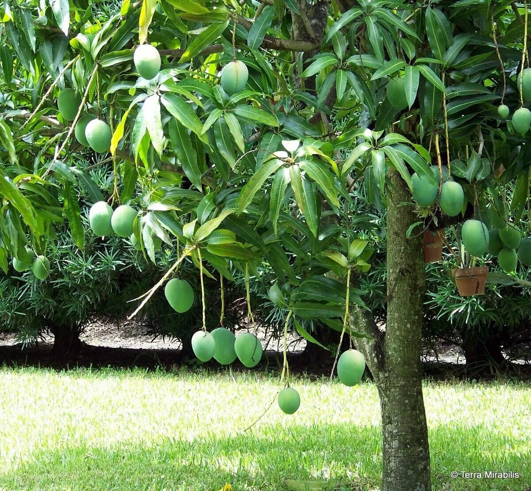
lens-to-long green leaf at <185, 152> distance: 9.2 feet
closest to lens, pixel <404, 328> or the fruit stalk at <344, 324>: the fruit stalk at <344, 324>
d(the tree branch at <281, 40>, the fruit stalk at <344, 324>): 3.5 feet
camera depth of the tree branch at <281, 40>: 11.0 feet
